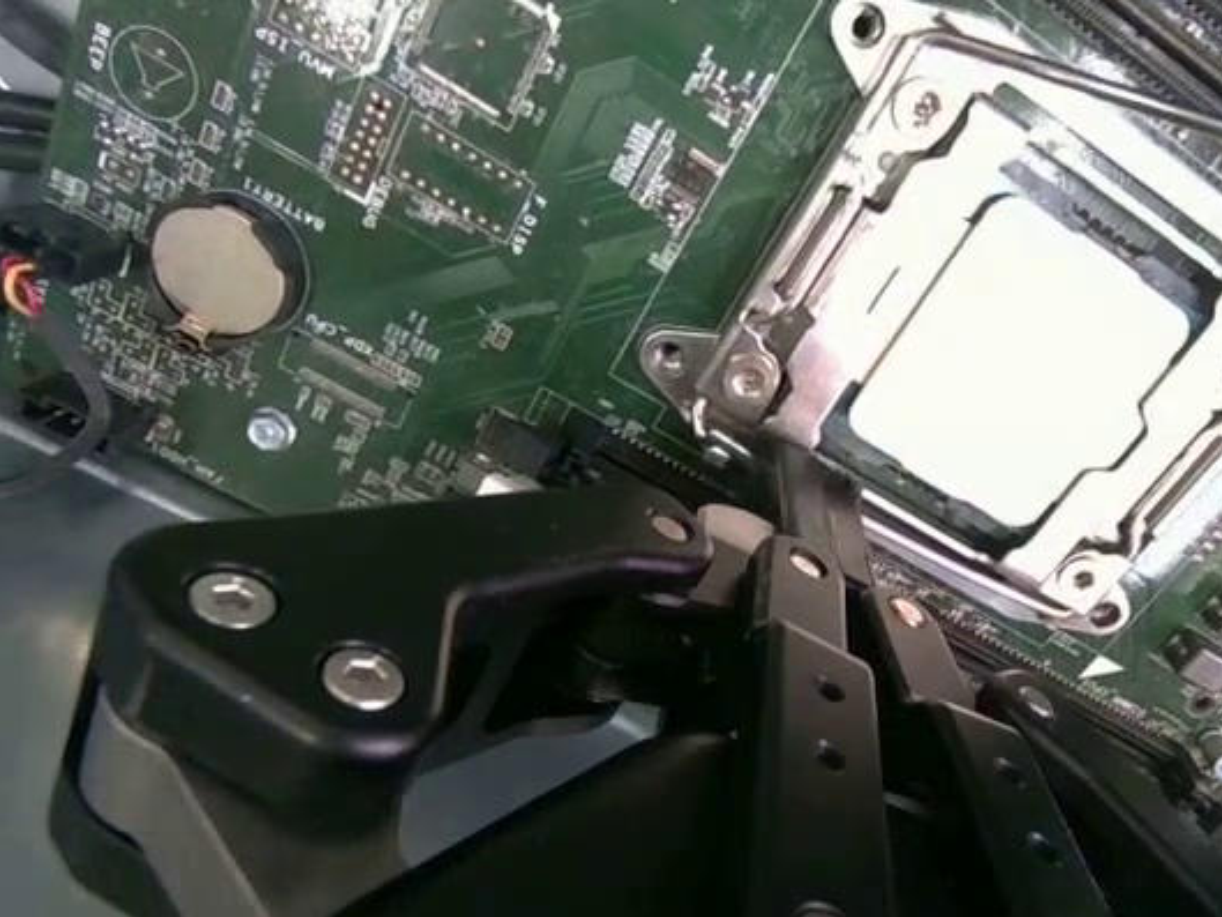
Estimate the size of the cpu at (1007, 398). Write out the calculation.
Actual size ≈ 4.4 cm
Edges: (944, 490), (1108, 255)
Size in pixels = √((1108 − 944)² + (490 − 255)²) = 287 px
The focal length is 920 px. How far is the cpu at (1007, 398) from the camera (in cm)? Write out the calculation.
Depth = focal length × actual size ÷ size in pixels = 920 × 4.4 ÷ 287 = 14.1 cm
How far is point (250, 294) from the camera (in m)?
0.142
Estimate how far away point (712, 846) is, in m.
0.076
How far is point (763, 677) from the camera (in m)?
0.090
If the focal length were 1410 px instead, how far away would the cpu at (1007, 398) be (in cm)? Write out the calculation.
Depth = focal length × actual size ÷ size in pixels = 1410 × 4.4 ÷ 287 = 21.6 cm
